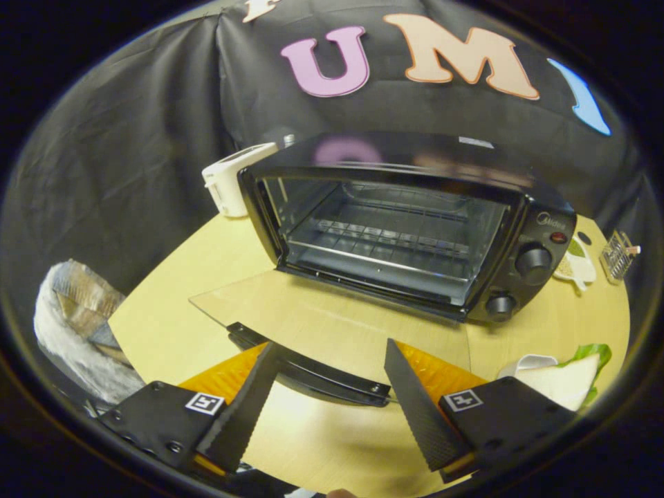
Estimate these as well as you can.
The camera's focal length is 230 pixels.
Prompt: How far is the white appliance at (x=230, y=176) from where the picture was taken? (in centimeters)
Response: The estimated depth of the white appliance at (x=230, y=176) from the camera is 46.7 cm.

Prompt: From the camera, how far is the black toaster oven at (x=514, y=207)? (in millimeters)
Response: Relative to the camera, the black toaster oven at (x=514, y=207) sits at a depth of 117 mm.

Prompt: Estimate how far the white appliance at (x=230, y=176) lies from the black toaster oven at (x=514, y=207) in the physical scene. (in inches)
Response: Straight-line distance, the black toaster oven at (x=514, y=207) to the white appliance at (x=230, y=176): 20.8 in.

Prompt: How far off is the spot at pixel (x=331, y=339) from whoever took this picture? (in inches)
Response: Seen from the camera, the spot at pixel (x=331, y=339) lies at a depth of 9.6 in.

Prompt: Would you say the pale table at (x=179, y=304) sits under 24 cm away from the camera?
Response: no

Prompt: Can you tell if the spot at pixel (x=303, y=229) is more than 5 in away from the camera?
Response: yes

